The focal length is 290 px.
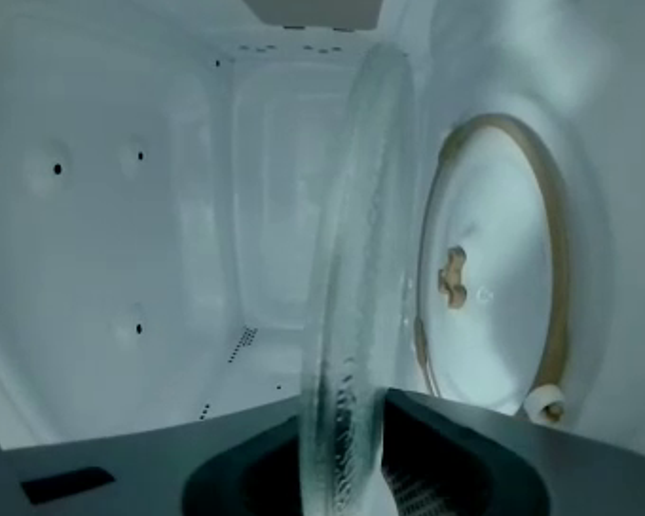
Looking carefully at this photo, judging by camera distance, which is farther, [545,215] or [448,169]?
[448,169]

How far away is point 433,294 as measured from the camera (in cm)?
18.1

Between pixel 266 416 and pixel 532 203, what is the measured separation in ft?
0.374

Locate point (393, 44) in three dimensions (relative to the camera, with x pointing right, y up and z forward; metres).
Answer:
(0.042, 0.142, 0.158)

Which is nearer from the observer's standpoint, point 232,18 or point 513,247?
point 513,247

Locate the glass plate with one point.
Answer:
(353,224)

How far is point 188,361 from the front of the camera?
225mm

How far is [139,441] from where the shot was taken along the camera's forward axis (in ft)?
0.217

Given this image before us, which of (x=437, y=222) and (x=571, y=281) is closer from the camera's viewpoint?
(x=571, y=281)

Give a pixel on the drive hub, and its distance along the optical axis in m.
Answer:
(454,276), 0.143 m

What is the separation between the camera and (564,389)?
62mm

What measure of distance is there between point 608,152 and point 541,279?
0.156 ft

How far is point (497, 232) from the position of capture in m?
0.107

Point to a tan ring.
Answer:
[554,251]

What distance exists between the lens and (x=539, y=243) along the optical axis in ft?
0.264

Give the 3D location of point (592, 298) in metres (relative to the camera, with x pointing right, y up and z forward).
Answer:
(0.069, -0.011, 0.054)

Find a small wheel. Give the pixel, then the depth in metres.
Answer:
(547, 406), 0.064 metres

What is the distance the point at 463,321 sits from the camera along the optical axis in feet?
0.451

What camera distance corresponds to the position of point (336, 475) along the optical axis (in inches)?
3.20

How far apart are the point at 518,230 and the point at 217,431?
12.1 cm

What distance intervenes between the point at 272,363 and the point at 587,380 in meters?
0.263
